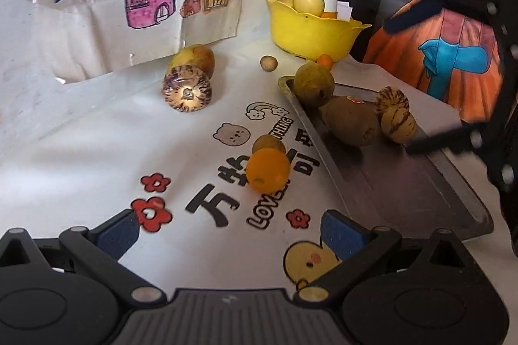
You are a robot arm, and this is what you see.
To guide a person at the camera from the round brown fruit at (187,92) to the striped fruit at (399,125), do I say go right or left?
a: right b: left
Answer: a: right
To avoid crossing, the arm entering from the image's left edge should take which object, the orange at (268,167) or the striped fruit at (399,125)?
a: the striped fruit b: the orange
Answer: b: the orange
